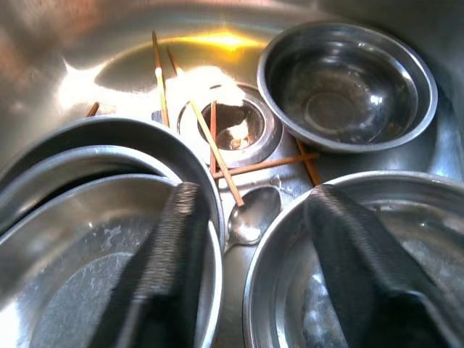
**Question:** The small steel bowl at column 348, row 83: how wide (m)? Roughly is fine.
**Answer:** roughly 0.16 m

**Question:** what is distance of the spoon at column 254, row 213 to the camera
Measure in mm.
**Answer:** roughly 250 mm

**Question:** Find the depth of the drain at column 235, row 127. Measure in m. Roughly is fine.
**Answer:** roughly 0.31 m

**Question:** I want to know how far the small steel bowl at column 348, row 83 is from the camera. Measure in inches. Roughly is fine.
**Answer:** roughly 12 in

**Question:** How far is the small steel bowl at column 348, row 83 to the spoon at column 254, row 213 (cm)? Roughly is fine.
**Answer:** roughly 17 cm

